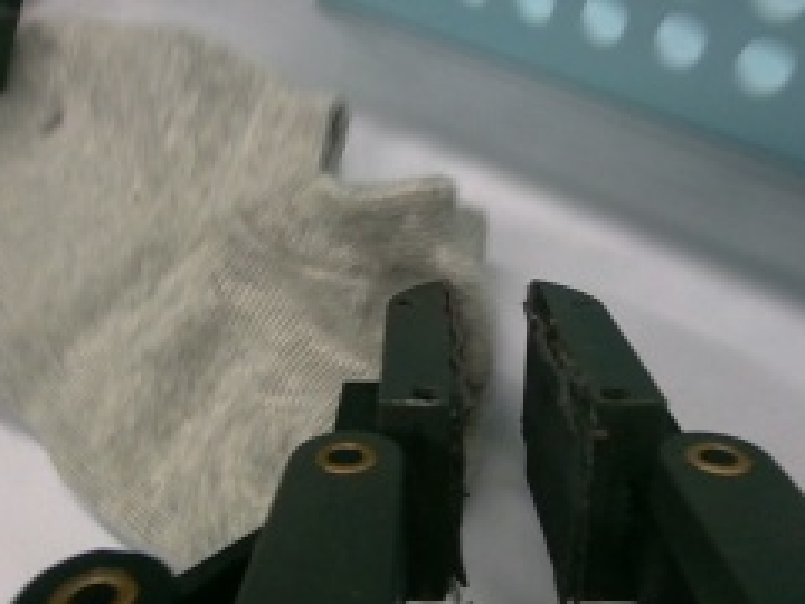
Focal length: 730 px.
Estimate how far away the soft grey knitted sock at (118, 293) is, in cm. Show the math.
Actual size ≈ 8.3 cm
Edge pixels: (5, 411), (307, 97)
Size in pixels = √((307 − 5)² + (411 − 97)²) = 436 px
Depth = focal length × actual size / size in pixels = 730 × 8.3 / 436 = 13.9 cm
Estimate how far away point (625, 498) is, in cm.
7.0
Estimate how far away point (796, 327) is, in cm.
11.9
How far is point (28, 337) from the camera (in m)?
0.136
